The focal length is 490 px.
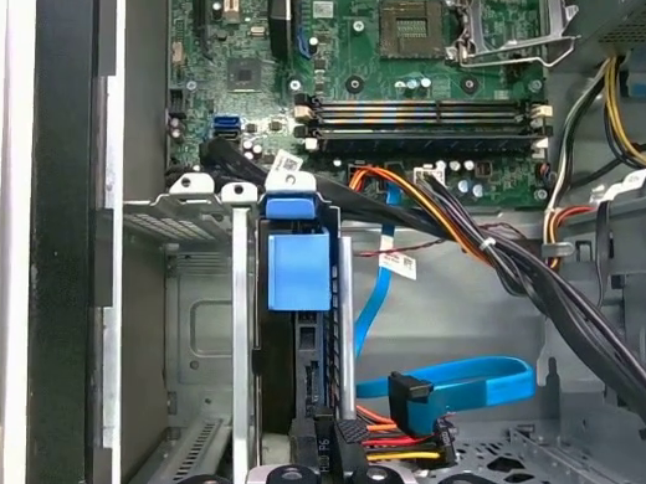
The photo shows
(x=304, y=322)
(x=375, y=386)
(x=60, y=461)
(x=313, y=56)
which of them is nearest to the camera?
(x=60, y=461)

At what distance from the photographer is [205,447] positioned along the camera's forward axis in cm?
24.6

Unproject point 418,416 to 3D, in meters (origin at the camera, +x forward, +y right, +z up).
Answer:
(0.187, 0.036, -0.066)

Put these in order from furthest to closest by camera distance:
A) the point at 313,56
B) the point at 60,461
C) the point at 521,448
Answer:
the point at 313,56 → the point at 521,448 → the point at 60,461

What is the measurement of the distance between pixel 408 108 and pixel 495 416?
209 millimetres

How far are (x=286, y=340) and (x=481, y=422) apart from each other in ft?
0.697

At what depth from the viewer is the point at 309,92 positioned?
0.320 metres

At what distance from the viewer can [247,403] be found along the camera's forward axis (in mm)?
167

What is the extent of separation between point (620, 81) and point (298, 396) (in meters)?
0.319

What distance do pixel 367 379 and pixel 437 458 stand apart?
156mm

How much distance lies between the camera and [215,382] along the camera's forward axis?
31.1 cm

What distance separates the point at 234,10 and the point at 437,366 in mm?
243

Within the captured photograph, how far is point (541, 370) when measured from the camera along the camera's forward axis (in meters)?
0.273

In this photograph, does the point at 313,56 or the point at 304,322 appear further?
the point at 313,56

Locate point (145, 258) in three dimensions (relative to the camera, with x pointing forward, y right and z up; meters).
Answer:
(0.268, -0.098, -0.009)

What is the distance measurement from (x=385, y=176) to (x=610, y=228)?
0.392ft

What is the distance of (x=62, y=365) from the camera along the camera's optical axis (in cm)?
14.5

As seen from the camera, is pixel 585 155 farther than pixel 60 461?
Yes

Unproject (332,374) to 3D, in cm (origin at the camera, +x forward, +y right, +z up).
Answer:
(17.7, 0.3, -4.8)

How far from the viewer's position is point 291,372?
0.561ft

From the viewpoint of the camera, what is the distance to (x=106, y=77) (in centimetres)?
15.9

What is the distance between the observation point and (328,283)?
17.2 cm

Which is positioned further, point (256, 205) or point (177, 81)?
point (177, 81)
